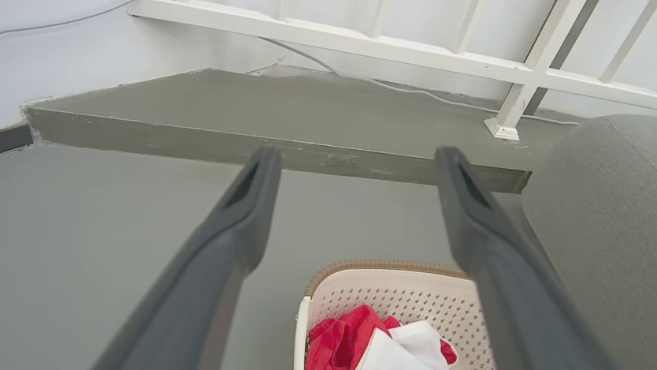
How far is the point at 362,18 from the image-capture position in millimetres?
960

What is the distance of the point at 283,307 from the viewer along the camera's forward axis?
59.0 centimetres

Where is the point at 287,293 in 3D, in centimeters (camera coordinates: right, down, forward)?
(-6.0, 16.1, 60.8)

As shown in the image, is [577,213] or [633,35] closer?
[577,213]

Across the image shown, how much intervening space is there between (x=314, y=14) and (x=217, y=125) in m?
0.418

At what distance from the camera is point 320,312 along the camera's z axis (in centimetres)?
52.6

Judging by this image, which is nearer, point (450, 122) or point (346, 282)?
point (346, 282)

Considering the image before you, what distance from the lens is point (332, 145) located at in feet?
2.539

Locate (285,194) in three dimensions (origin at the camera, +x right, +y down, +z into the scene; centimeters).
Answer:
(-8.1, 1.7, 74.7)

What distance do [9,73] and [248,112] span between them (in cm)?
40.0

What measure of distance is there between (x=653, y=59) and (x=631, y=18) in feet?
0.392

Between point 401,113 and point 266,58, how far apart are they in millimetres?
386

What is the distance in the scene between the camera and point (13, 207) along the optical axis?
0.613 m

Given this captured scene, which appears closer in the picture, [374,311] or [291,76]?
[374,311]

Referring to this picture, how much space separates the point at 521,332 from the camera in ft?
0.207

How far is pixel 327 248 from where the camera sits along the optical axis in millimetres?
678

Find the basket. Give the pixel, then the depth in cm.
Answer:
(393,295), 53.8 cm

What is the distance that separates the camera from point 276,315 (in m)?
0.580
